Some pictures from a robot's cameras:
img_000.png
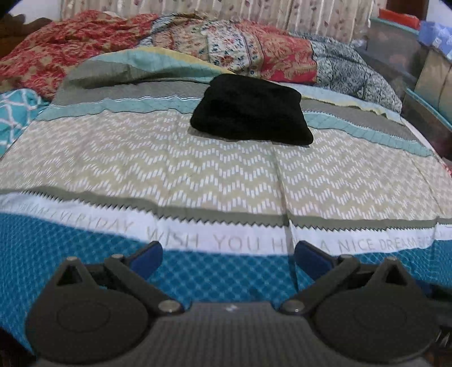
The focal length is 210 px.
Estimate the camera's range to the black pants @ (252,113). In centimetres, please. 34.8 cm.
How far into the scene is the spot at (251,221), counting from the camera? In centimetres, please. 26.0 cm.
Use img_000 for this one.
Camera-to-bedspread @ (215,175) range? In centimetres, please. 30.6 cm.
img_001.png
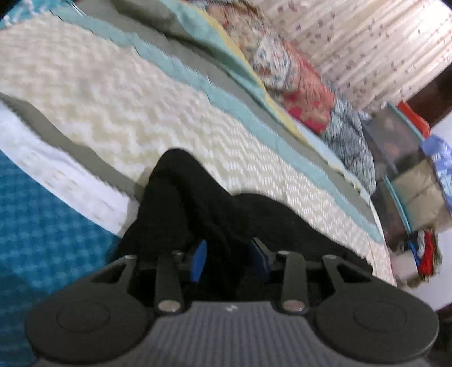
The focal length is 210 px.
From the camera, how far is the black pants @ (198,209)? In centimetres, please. 16.9 cm.
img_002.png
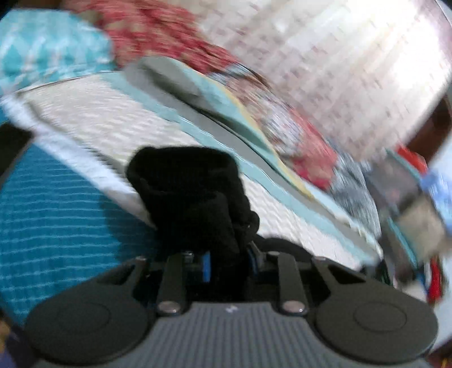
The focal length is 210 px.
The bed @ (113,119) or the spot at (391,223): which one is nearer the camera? The bed @ (113,119).
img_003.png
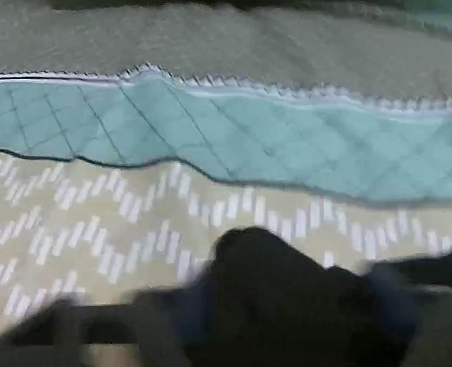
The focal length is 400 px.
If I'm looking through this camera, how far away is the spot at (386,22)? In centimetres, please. 30.0 cm.
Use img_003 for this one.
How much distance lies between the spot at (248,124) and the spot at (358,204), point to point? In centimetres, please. 8.0 cm.
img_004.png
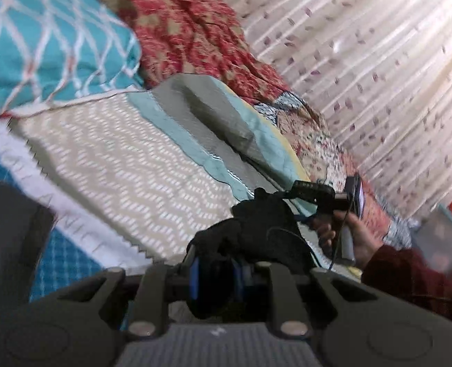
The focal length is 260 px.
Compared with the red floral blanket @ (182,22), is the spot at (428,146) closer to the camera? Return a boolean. False
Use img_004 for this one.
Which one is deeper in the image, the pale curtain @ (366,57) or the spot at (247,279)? The pale curtain @ (366,57).
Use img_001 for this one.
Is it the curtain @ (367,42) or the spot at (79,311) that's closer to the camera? The spot at (79,311).
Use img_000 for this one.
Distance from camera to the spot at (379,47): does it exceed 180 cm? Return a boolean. False
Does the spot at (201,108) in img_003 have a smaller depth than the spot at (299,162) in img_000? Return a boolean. True
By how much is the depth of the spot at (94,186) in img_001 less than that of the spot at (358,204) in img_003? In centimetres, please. 4.3 cm.
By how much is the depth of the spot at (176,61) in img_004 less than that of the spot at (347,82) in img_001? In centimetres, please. 53.6 cm.
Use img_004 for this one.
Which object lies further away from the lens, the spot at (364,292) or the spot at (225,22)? The spot at (225,22).
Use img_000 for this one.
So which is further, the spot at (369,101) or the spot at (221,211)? The spot at (369,101).
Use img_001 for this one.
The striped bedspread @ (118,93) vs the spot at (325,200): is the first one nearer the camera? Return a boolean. True
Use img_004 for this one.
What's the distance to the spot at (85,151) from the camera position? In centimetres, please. 29.6 cm.
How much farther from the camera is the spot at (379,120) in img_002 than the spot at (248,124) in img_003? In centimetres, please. 103.4 cm.
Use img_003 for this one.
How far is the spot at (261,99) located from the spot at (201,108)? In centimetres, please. 3.8 cm.
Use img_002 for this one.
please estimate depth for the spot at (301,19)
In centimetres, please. 92.4 cm.
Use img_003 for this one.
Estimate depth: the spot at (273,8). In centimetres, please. 32.8 cm.
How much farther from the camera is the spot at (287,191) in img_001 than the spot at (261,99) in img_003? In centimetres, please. 13.4 cm.
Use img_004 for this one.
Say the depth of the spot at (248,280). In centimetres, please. 9.7 cm.
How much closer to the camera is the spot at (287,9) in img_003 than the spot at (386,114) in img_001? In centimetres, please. 81.7 cm.
